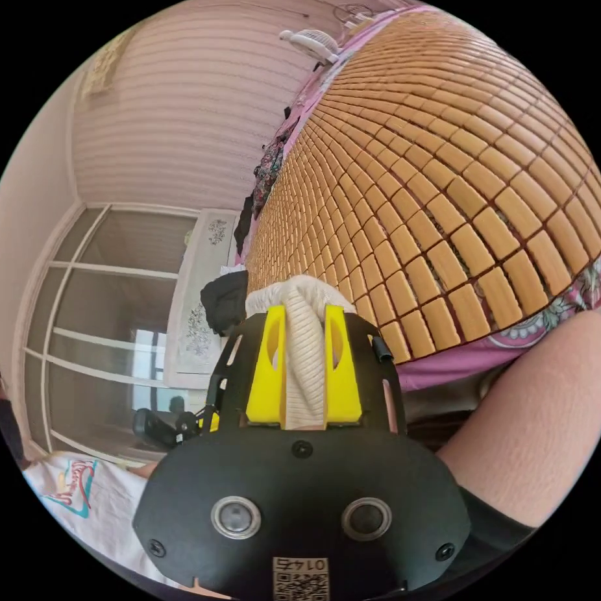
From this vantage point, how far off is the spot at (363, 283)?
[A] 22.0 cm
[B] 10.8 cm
[A]
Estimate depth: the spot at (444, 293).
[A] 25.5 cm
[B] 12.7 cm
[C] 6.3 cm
[B]
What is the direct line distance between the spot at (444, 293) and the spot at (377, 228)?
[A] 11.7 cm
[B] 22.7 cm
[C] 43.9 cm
[A]
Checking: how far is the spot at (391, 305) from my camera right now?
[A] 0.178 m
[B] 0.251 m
[A]
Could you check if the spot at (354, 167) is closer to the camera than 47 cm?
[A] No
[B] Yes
[B]
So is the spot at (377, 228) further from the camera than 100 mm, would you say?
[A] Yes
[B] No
[A]
